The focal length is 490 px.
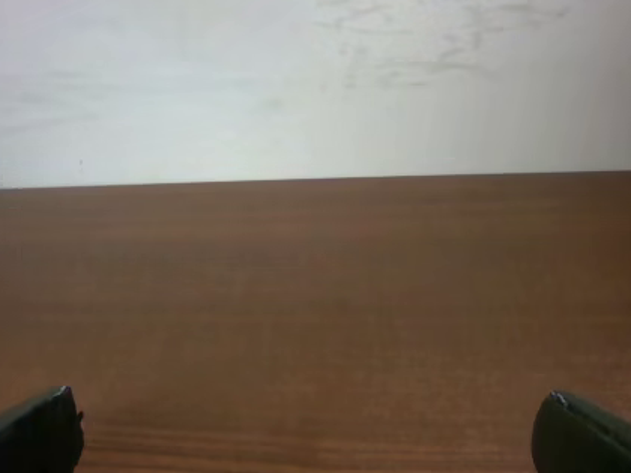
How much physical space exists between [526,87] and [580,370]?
36.3 cm

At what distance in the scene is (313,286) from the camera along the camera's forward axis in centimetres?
42.6

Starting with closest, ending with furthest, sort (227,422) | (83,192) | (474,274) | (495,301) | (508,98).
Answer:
(227,422) < (495,301) < (474,274) < (508,98) < (83,192)

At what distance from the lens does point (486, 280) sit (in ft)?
1.38

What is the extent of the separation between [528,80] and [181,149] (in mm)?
428

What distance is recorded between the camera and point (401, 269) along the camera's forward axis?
0.44 m

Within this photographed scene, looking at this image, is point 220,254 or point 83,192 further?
point 83,192

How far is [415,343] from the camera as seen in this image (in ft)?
1.17

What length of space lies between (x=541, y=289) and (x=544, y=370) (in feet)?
0.32

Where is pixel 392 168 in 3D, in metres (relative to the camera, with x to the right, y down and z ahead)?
(0.099, -0.086, 0.625)

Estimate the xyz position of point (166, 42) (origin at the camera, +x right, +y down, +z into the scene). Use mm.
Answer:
(-172, -223, 556)

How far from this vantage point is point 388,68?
0.56 m

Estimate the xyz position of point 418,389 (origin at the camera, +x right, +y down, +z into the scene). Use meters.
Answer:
(0.067, 0.100, 0.319)

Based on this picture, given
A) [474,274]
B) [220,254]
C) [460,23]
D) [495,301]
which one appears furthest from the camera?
[460,23]

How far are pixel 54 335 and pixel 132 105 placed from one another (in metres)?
0.32

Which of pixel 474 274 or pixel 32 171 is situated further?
pixel 32 171

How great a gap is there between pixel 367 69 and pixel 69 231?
386mm

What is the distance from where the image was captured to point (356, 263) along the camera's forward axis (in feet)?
1.49

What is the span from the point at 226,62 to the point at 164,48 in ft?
0.24

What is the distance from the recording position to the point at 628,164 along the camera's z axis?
0.61m

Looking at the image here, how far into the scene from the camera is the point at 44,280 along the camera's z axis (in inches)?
18.02

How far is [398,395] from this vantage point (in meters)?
0.32

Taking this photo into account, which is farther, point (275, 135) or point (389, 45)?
point (275, 135)
